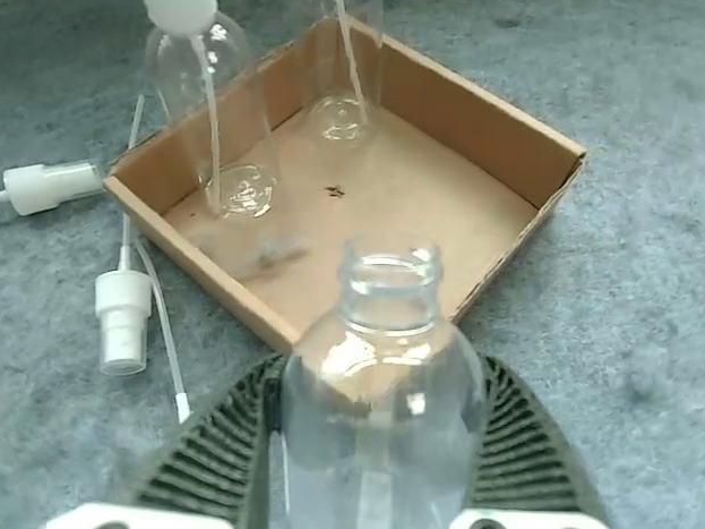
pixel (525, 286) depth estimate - 0.247 meters.
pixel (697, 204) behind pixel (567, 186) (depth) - 0.038 meters.
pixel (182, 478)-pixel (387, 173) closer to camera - Pixel (182, 478).
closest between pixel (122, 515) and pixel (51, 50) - Pixel (122, 515).
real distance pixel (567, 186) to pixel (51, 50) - 0.329 meters.
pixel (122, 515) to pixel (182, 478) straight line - 0.013 meters.
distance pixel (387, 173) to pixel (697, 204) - 0.167 meters.
